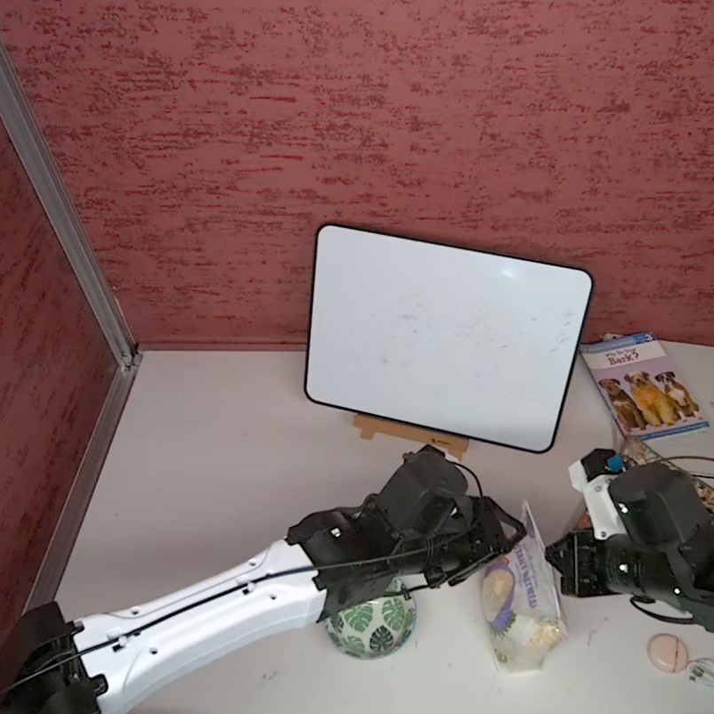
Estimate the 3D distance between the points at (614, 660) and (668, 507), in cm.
43.5
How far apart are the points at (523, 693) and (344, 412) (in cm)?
50.7
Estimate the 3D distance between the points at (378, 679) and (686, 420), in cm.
66.6
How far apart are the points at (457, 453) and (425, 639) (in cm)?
31.0
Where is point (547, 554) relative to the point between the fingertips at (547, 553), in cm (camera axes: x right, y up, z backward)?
-0.2, 0.1, 0.7
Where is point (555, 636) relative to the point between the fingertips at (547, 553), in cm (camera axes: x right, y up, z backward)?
1.8, -10.8, -3.7
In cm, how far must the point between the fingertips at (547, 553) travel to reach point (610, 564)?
12.5
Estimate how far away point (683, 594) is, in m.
0.529
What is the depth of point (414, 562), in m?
0.616
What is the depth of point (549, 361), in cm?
96.0
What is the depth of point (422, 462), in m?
0.588
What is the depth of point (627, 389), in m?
1.146
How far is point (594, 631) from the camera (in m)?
0.891
